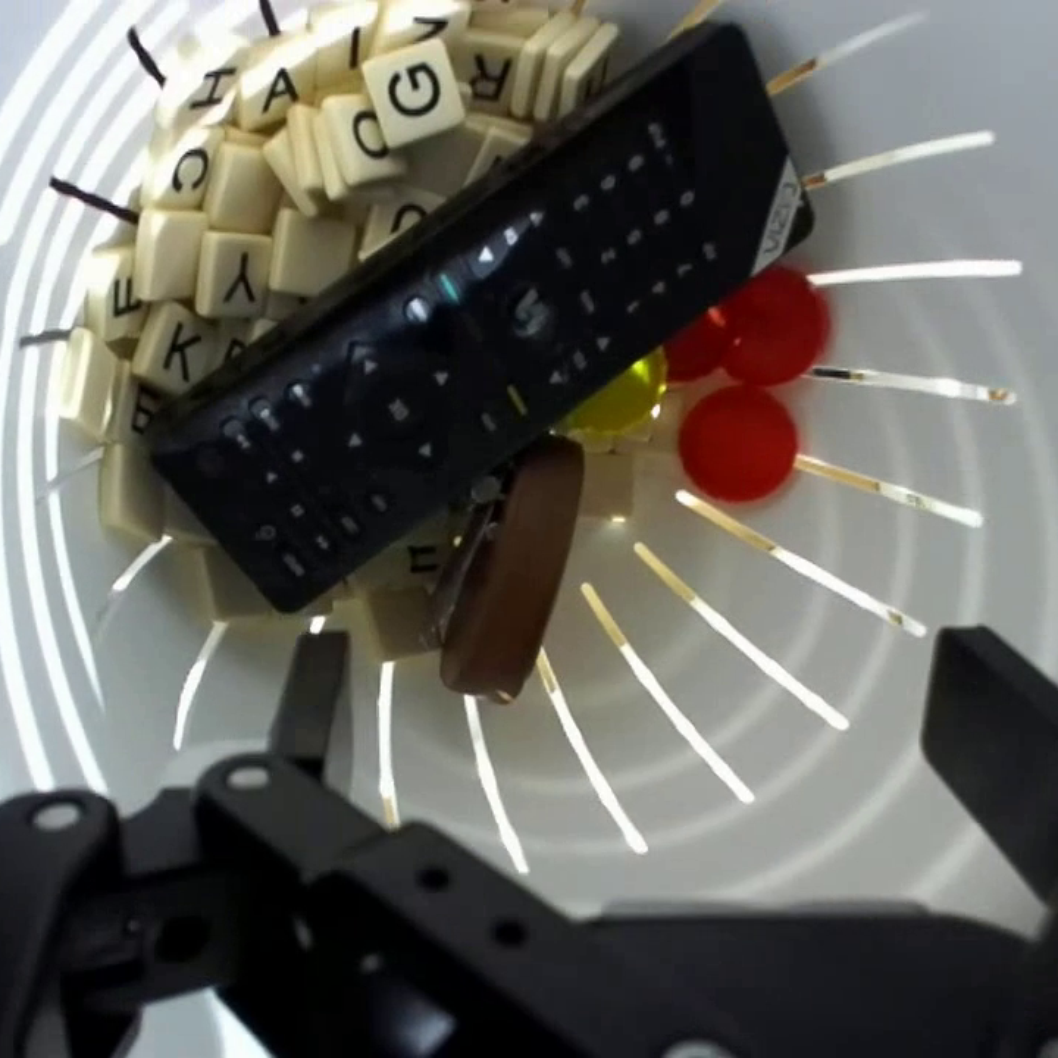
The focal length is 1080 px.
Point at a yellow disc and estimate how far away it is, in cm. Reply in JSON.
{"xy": [622, 406], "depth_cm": 28.0}
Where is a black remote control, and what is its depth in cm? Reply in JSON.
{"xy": [563, 266], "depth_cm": 24.1}
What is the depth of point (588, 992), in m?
0.076
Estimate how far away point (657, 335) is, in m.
0.254
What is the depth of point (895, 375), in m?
0.270
